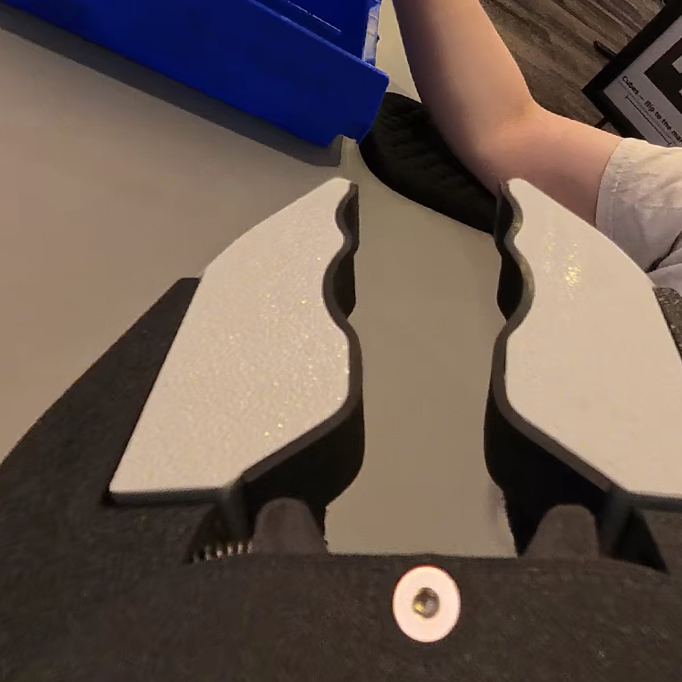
How far apart are the point at 286,433 and the point at 530,235 in real space, point to point, in metres?
approximately 0.058 m
How far away does the point at 410,6 sit from the point where this was shot, in metres?
approximately 0.426 m
I'd like the distance from the camera to the point at 530,235. I need it in metres.
approximately 0.099 m
How far away does the point at 233,288 sit from the point where this was shot, in metres?
approximately 0.096 m
Is the point at 286,433 further back in the scene than the point at 505,140?
no
how far away is the point at 328,278 from the camera in this shot
I need it in metres.
approximately 0.096 m
What's the z-distance of the point at 67,459 from the camera, in metres?
approximately 0.076 m
